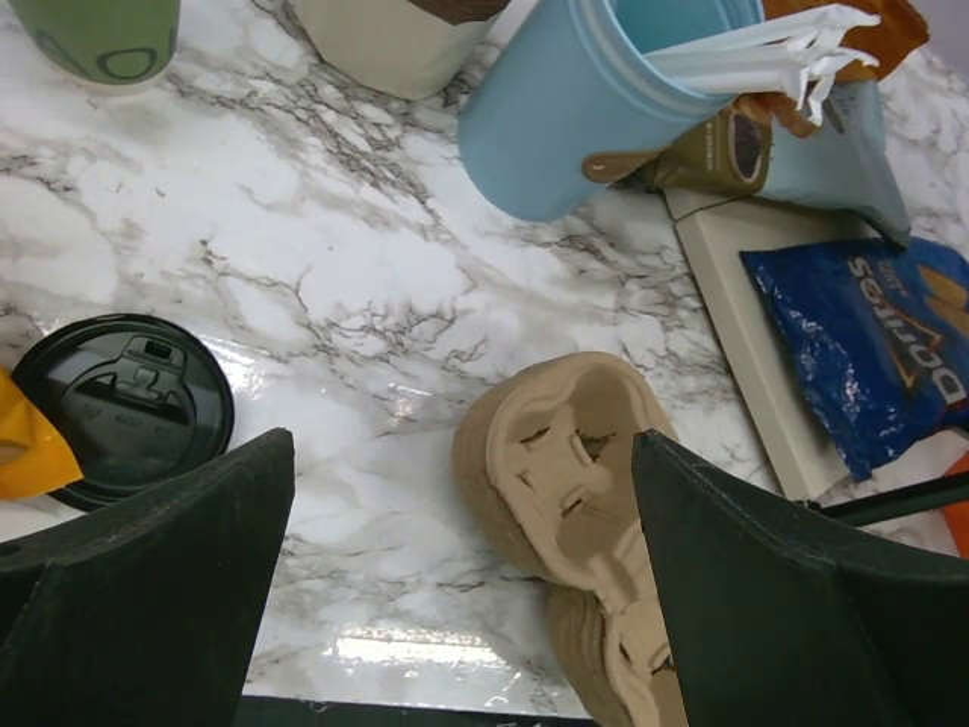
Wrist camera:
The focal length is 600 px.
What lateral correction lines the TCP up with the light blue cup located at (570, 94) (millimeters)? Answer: right 48 mm
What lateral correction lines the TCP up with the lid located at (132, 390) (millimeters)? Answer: left 162 mm
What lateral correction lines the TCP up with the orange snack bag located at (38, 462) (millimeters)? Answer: left 182 mm
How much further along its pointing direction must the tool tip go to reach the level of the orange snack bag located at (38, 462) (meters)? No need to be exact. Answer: 0.05 m
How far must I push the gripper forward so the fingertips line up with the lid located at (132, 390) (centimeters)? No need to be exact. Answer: 9 cm
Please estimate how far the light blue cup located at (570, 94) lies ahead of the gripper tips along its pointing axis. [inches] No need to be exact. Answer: 8 in
